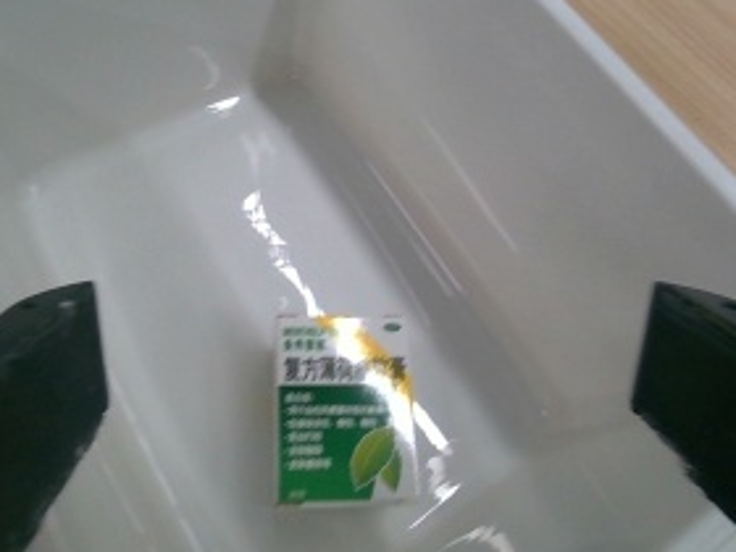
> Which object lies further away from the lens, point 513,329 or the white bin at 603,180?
Of the two, point 513,329 and the white bin at 603,180, the farther is point 513,329.
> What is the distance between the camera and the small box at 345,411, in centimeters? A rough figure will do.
From where the picture was taken, the small box at 345,411 is about 21 centimeters away.
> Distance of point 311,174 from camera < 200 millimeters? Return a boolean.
false
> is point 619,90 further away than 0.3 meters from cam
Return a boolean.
false
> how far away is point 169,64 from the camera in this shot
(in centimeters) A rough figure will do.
The camera sees point 169,64 at a depth of 25 centimeters.
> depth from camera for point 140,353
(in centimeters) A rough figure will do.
The z-distance from the camera to point 140,353 is 23 centimeters.
